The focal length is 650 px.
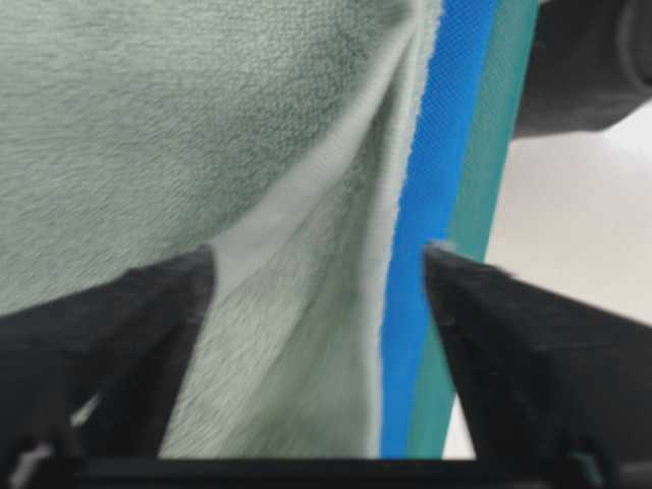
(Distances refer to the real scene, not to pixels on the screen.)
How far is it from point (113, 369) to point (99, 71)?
0.117 m

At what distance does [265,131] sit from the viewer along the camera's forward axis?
0.190 meters

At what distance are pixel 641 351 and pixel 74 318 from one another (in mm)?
88

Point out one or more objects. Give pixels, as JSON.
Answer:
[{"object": "teal band", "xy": [479, 203]}]

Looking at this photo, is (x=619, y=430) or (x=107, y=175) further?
(x=107, y=175)

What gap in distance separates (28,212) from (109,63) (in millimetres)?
51

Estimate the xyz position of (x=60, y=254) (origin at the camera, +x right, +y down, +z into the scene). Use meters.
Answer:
(-0.076, 0.004, 0.195)

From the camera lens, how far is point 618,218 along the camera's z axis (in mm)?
249

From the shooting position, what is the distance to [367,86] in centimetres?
18.2

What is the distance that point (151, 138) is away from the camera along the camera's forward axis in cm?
19.5

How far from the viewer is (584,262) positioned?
0.831 ft

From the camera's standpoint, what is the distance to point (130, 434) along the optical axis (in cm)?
12.5

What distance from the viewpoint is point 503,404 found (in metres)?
0.127

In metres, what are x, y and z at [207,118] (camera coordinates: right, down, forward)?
(-0.032, -0.036, 0.193)

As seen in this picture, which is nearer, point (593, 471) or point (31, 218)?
point (593, 471)

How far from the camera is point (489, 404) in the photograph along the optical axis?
0.128 metres

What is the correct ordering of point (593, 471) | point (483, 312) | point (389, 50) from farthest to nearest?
point (389, 50) > point (483, 312) > point (593, 471)
